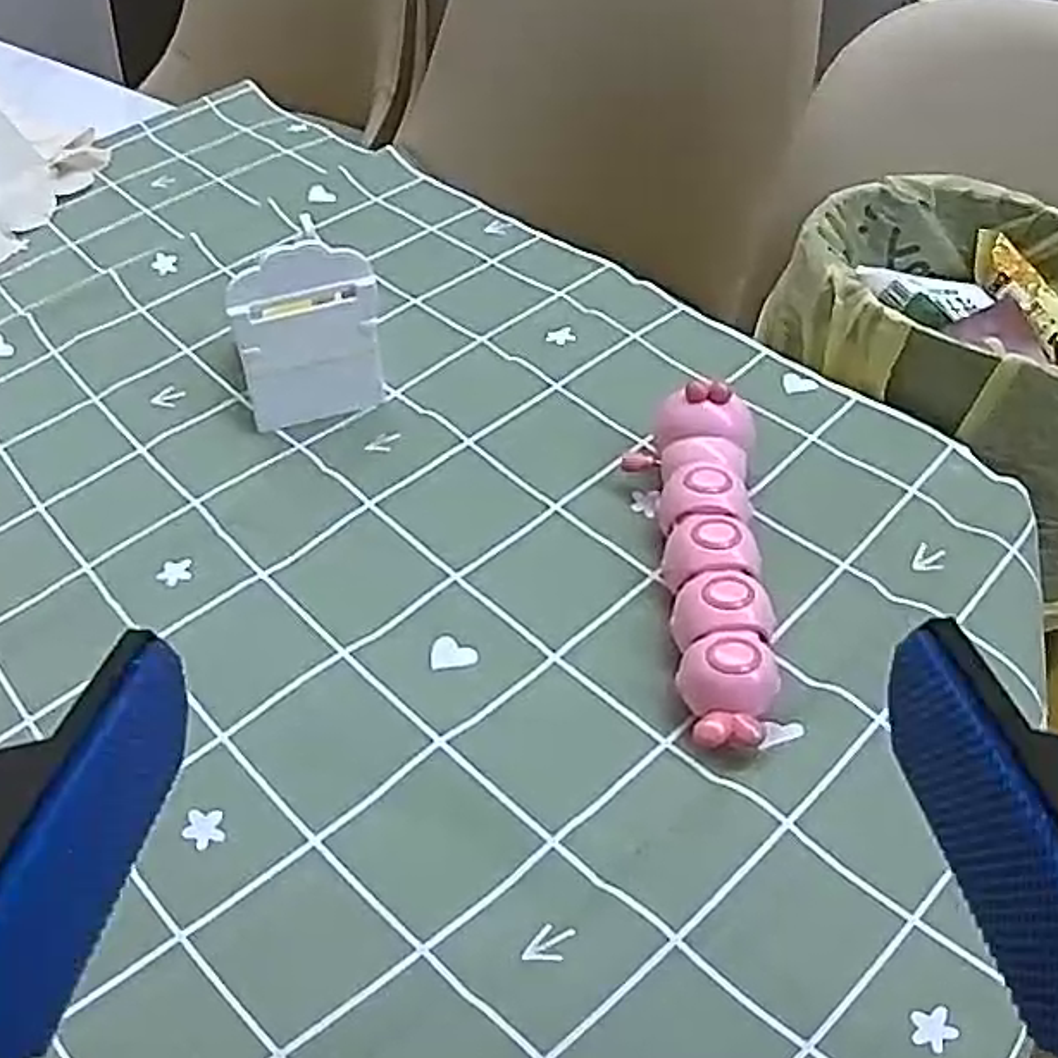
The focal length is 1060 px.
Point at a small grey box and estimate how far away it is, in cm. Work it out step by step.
Location: (307, 355)
Edge pixels: (237, 352), (382, 314)
Size in the image = sqrt((382 - 237)^2 + (352 - 314)^2) = 150 px
Actual size ≈ 5.9 cm
Distance = focal length * actual size / size in the image = 1060 * 5.9 / 150 = 41.7 cm
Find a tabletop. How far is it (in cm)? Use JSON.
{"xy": [369, 998], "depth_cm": 24.5}
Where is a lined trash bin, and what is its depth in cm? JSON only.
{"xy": [1043, 397], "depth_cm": 39.5}
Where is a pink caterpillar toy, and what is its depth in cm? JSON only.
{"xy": [715, 569], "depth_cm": 34.1}
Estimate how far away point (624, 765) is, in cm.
30.5
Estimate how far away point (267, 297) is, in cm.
39.5
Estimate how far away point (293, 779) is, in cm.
30.1
